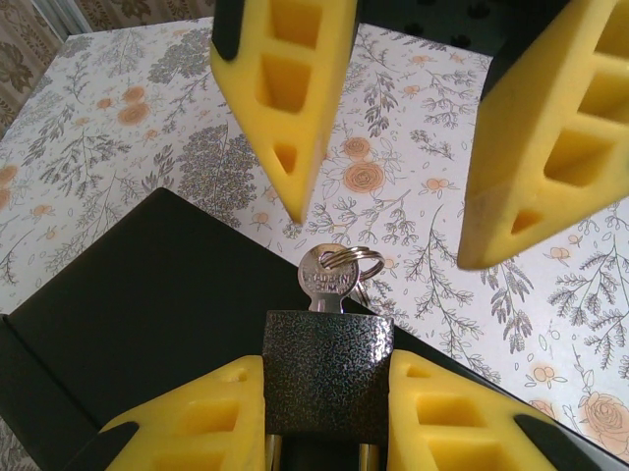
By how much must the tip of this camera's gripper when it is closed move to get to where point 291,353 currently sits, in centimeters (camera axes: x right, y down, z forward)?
(-0.8, -0.7, -0.5)

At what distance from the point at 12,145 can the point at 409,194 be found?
48.2cm

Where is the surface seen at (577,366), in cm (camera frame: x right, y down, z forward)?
(17.6, 8.8, 25.6)

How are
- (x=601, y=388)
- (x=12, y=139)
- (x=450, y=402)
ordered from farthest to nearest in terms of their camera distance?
(x=12, y=139), (x=601, y=388), (x=450, y=402)

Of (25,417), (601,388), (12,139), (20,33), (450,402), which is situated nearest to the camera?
(450,402)

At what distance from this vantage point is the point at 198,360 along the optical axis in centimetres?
11.0

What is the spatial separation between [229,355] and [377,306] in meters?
0.202

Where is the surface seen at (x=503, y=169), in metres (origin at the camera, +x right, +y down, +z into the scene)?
(0.041, -0.015, 0.083)

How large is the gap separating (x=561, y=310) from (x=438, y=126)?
21.2 cm

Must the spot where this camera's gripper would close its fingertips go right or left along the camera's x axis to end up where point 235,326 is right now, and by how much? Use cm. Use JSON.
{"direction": "left", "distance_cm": 2.7}

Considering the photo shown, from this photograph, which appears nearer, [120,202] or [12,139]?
[120,202]

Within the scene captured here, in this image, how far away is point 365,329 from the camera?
8.9 cm

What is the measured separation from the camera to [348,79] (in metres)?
0.453

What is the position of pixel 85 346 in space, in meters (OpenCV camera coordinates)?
(-0.073, 0.035, 0.118)

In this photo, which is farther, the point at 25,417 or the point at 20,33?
the point at 20,33

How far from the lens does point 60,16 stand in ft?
1.988

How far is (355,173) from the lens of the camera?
0.373 metres

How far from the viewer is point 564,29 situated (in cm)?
7.4

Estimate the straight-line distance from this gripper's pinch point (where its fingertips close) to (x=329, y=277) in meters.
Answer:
0.025

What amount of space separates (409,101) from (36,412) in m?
0.411

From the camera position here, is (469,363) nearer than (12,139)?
Yes

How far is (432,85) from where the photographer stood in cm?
42.8

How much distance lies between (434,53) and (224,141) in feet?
0.899

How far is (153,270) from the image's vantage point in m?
0.131

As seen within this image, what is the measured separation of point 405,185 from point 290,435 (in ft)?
0.992

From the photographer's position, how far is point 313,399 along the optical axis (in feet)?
0.275

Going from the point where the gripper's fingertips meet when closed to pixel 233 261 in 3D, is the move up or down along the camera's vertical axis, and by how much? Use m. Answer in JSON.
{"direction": "up", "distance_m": 0.026}
